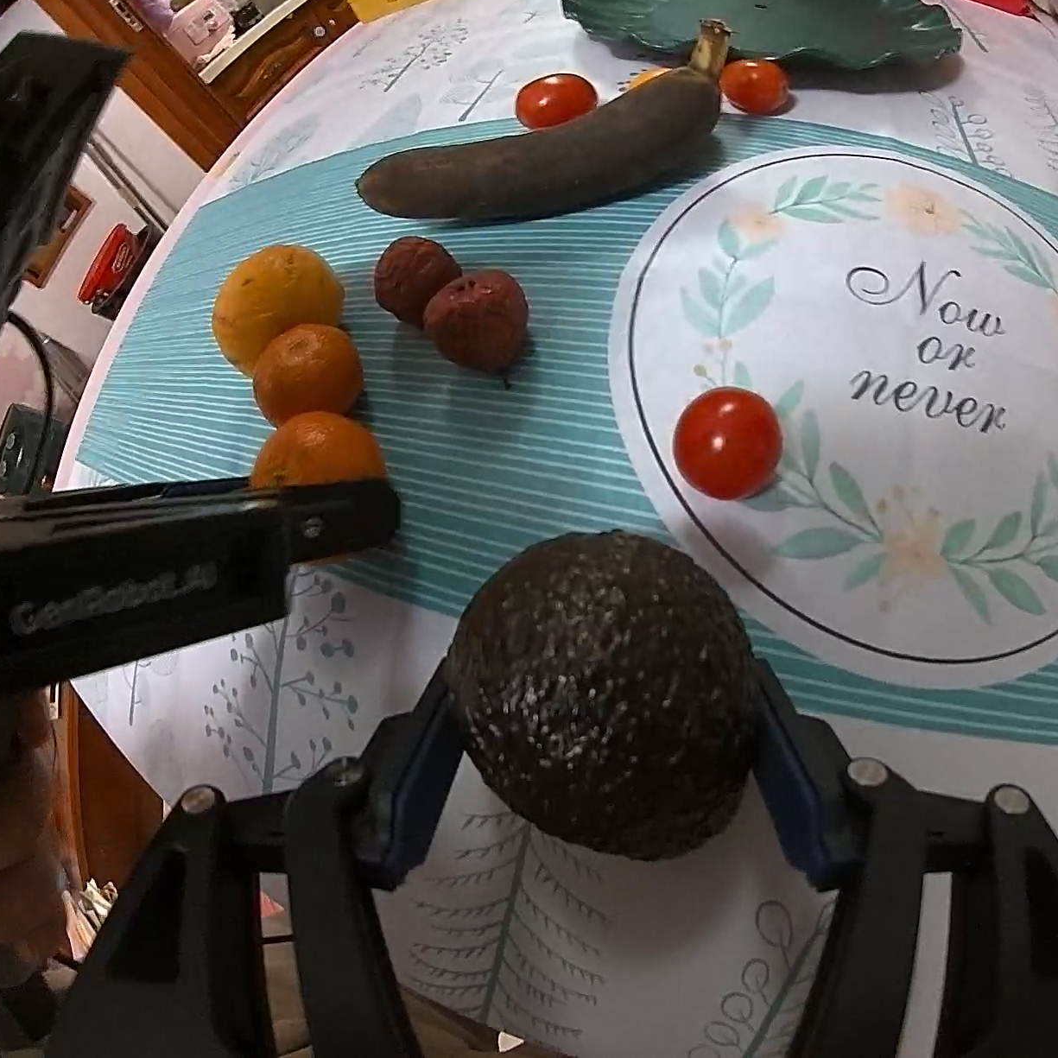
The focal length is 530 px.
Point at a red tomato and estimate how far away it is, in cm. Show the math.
Pixel: (729, 440)
Edges: (727, 387), (727, 499)
Span in pixels = 499 − 387 = 112 px
Real span ≈ 2.7 cm
Depth = focal length × real span ÷ span in pixels = 530 × 2.7 ÷ 112 = 12.8 cm
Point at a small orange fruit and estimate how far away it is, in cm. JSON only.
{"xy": [307, 370], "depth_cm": 14.3}
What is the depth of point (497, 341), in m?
0.145
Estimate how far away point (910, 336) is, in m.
0.136
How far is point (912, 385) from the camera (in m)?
0.132
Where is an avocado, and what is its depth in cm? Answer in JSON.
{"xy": [599, 662], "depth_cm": 7.9}
